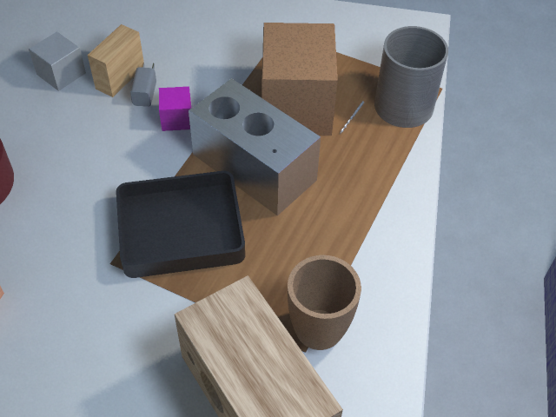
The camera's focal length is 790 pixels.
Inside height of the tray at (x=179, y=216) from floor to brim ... 2.1 cm
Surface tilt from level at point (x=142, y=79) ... 0 deg
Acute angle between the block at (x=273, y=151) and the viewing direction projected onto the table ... 50 deg
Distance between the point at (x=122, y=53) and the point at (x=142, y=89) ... 5.0 cm
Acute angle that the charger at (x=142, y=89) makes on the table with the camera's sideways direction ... 86 deg
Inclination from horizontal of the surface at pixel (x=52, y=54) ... 0 deg
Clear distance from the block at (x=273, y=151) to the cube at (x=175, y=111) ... 2.9 cm
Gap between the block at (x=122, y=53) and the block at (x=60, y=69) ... 2.7 cm
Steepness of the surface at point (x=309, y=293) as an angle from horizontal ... 81 deg
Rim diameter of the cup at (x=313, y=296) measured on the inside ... 5.8 cm
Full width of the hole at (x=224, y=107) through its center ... 3.4 cm
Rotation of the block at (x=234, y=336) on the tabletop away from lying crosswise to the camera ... 58 deg
